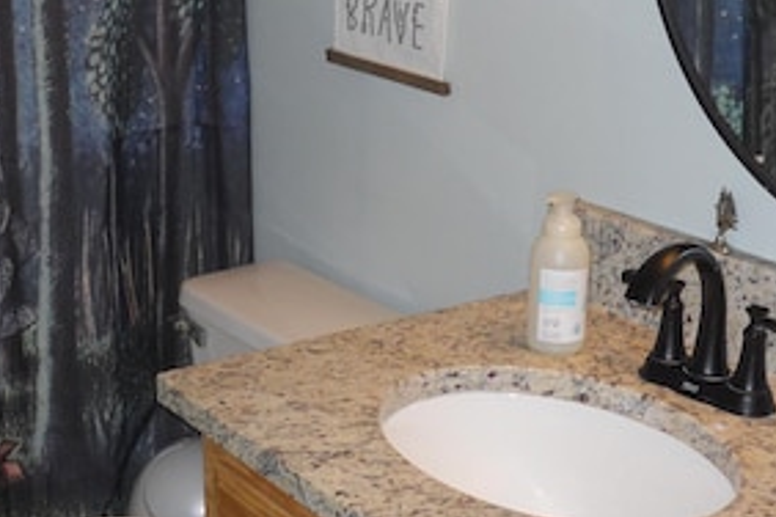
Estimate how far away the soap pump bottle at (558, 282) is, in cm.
156.0
